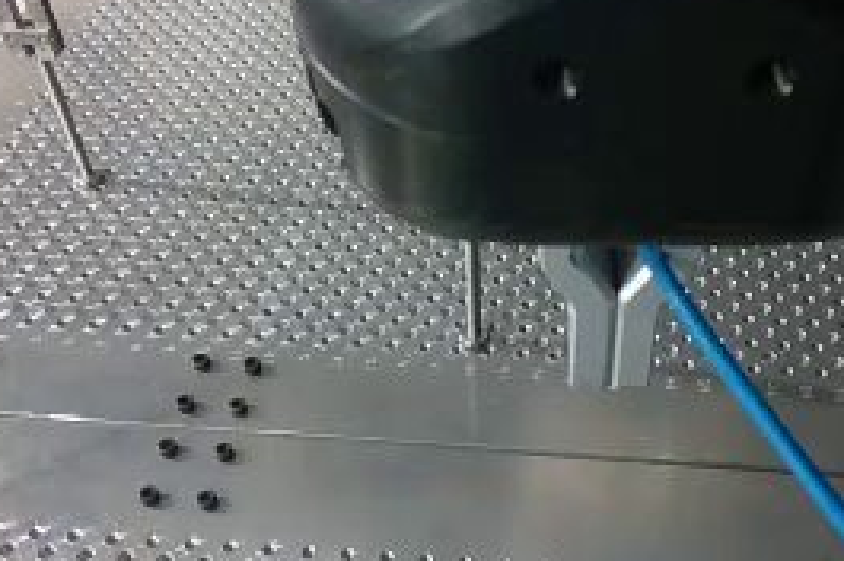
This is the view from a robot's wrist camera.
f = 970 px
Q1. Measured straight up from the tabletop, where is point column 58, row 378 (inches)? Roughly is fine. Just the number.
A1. 0

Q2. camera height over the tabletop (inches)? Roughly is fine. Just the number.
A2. 18

